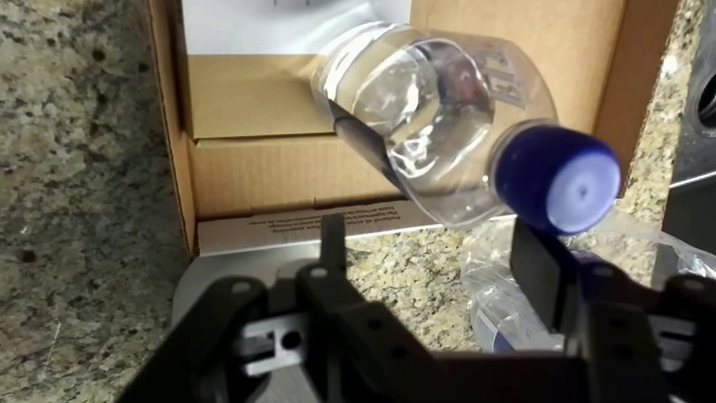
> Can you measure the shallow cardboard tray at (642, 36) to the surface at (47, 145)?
39.6 cm
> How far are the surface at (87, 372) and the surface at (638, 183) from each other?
47.6 cm
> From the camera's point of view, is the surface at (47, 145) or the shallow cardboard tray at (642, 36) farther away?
the shallow cardboard tray at (642, 36)
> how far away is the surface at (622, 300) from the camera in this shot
11.7 cm
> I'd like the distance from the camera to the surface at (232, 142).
28.3 cm
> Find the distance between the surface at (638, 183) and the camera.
44.9 cm
